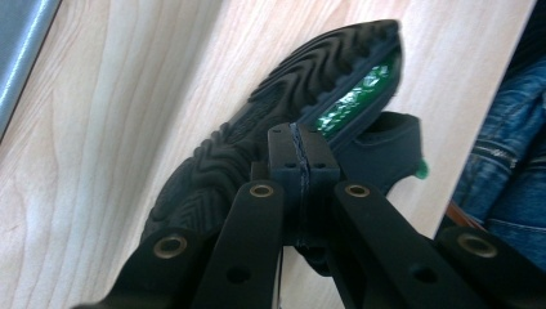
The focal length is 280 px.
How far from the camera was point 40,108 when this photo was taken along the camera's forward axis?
162 mm

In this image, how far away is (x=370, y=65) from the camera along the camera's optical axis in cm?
11.5

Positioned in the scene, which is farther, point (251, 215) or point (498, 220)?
point (498, 220)

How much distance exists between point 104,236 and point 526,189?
0.953 feet

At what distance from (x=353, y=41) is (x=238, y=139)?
0.070 meters

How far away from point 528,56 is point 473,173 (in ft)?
0.403

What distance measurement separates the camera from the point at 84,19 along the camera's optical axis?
0.534ft

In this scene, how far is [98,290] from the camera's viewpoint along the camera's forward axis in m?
0.169

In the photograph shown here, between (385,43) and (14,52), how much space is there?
0.648ft

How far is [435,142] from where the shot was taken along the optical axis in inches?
7.44

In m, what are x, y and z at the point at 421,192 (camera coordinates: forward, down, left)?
(0.189, 0.026, -0.101)

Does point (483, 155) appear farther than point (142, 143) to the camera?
Yes

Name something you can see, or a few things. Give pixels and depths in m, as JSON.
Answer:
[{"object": "black sandal", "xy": [258, 129], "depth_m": 0.132}, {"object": "denim sleeve", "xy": [509, 129], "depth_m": 0.221}]

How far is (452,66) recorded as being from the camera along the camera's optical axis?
0.618 feet

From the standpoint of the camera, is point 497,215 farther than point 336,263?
Yes

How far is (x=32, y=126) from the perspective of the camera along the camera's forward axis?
16.2 centimetres

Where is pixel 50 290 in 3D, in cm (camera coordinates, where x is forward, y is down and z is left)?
(16.6, 8.1, 13.3)

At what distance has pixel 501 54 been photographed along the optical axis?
0.629 ft
